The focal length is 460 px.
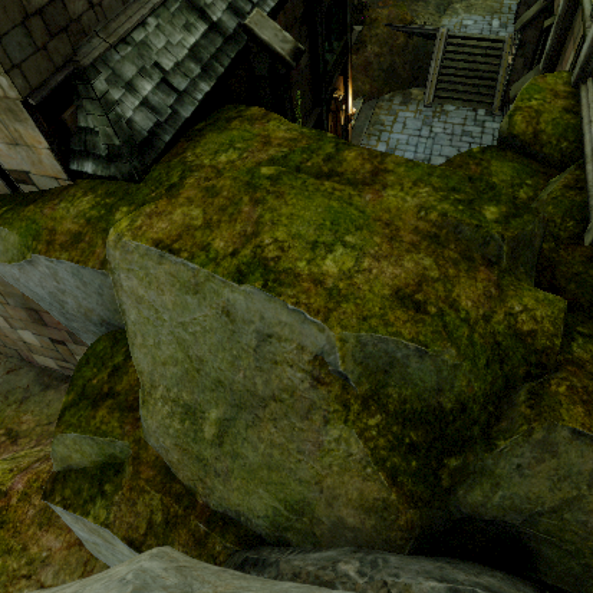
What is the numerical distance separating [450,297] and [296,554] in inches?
123

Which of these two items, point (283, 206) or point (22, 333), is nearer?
point (283, 206)

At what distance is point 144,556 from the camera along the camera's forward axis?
3745mm

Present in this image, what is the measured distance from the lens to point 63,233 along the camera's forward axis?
26.2ft

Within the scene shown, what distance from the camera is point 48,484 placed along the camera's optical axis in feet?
24.6

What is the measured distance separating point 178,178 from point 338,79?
13.3 m

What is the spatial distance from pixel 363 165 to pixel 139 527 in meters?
5.63

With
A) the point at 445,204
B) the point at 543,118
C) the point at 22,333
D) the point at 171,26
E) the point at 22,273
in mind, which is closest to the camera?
the point at 445,204

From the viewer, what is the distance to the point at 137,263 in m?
5.68

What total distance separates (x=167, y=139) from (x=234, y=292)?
499 centimetres

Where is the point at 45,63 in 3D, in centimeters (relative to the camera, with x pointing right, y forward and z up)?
(-392, 753, 369)

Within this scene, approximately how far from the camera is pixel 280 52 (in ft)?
35.2

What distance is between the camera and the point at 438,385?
4627mm

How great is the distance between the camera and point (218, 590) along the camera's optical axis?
321 cm

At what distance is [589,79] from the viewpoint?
10772 millimetres

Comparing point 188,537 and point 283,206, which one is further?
point 188,537

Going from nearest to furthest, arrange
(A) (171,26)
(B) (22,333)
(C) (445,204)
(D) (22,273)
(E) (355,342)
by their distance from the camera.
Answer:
(E) (355,342) < (C) (445,204) < (D) (22,273) < (A) (171,26) < (B) (22,333)

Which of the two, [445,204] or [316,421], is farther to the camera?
[445,204]

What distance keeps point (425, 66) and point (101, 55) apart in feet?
77.0

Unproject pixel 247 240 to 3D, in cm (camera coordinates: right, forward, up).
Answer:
(-53, 529, 65)

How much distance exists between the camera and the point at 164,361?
236 inches

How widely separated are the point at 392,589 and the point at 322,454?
1.40m

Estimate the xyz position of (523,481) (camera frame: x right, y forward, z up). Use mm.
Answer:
(2171, 4246, -1754)
